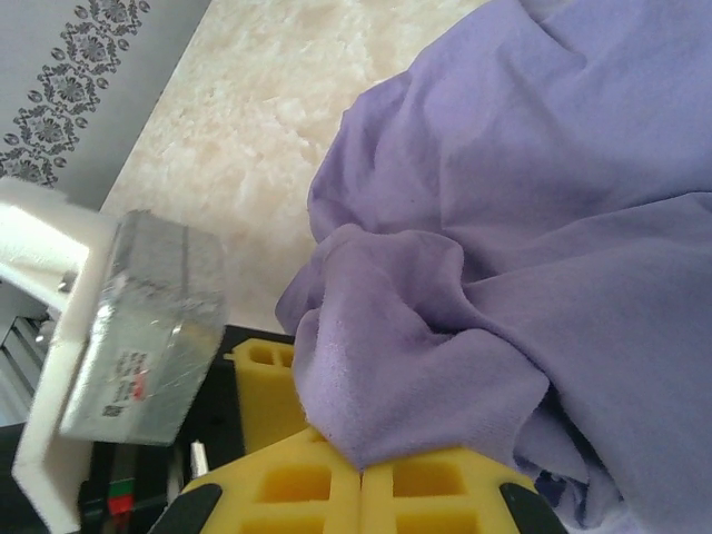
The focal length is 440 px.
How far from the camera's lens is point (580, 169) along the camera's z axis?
229 mm

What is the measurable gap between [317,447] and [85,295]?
54 millimetres

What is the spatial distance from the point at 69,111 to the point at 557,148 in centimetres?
59.4

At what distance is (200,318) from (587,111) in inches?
9.18

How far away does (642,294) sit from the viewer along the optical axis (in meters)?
0.15

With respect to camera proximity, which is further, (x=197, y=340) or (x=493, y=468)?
(x=197, y=340)

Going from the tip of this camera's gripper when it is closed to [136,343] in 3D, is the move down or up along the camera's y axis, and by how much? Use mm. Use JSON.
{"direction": "up", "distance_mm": 21}

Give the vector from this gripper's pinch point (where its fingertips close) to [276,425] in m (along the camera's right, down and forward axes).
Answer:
(-0.030, 0.022, 0.070)

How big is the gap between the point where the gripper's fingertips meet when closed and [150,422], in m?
0.05

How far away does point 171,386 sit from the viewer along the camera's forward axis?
0.325 ft

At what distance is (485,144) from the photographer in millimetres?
246

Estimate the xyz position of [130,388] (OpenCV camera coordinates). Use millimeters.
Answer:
(-49, 26, 95)

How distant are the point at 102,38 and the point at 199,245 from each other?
61.2 cm

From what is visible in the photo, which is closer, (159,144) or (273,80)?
(273,80)

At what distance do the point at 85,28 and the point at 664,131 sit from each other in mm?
637

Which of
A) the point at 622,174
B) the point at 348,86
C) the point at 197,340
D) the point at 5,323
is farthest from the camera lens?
the point at 5,323

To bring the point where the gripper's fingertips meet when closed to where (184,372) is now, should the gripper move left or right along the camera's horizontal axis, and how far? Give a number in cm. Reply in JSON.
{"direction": "left", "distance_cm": 3.9}

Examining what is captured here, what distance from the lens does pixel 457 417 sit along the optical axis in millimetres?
78

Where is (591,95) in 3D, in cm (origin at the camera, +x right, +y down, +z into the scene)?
(12.7, -9.5, 23.4)

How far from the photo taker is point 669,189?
20.9 centimetres

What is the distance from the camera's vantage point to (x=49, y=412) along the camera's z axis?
0.09 m

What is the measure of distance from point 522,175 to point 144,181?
17.83 inches

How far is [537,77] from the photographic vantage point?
0.24 meters

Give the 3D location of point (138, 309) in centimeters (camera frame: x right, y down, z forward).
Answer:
(-4.2, 0.7, 8.5)

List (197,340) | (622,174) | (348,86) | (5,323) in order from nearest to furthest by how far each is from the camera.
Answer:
1. (197,340)
2. (622,174)
3. (348,86)
4. (5,323)

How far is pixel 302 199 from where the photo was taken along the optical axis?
379 millimetres

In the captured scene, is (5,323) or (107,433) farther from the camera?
(5,323)
